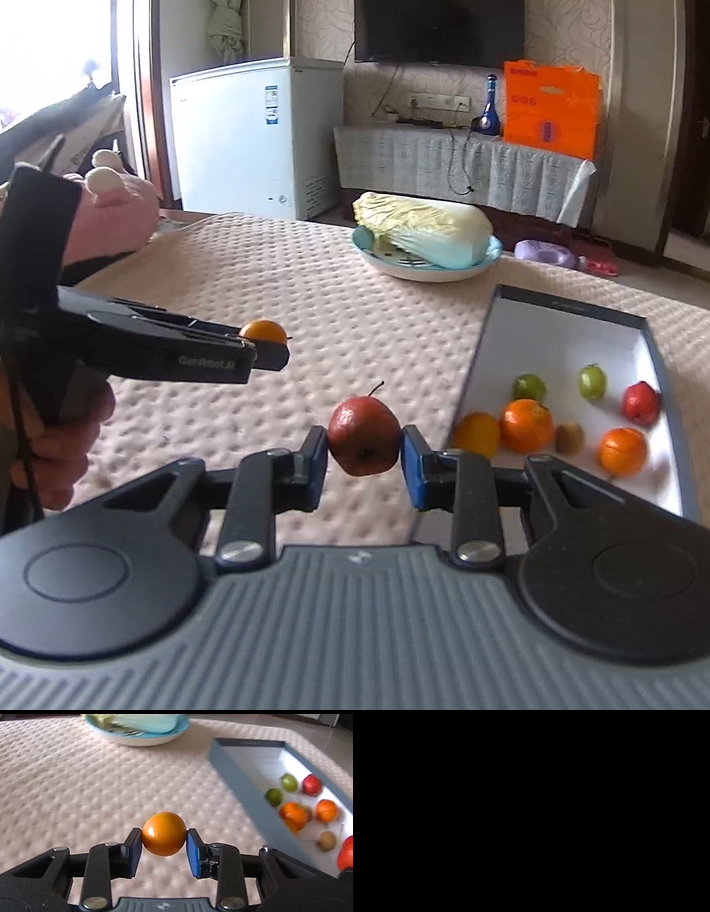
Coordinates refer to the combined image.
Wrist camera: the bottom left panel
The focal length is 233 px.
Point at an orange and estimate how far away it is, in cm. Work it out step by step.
Location: (164, 838)
Edge pixels: (164, 811), (164, 856)
Apparent size = 856 − 811 = 45 px
True size ≈ 2.9 cm
Depth = focal length × true size ÷ apparent size = 233 × 2.9 ÷ 45 = 15.0 cm
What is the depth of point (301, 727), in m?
2.435
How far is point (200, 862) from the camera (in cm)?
10.3
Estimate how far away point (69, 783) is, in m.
0.294
